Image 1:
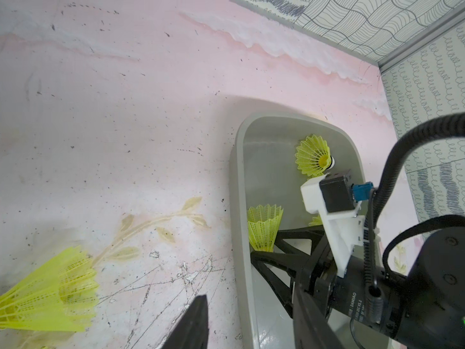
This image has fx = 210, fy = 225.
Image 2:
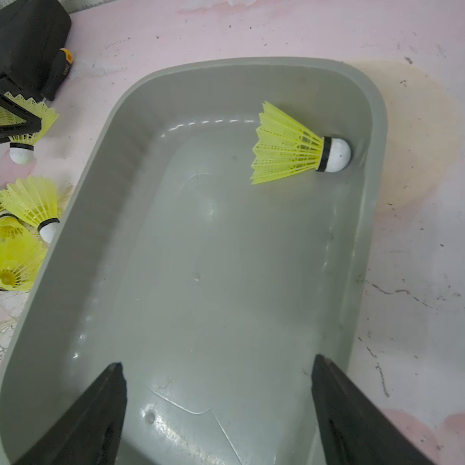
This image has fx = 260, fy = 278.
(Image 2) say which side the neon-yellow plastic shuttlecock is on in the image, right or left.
left

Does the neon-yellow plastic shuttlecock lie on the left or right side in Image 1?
right

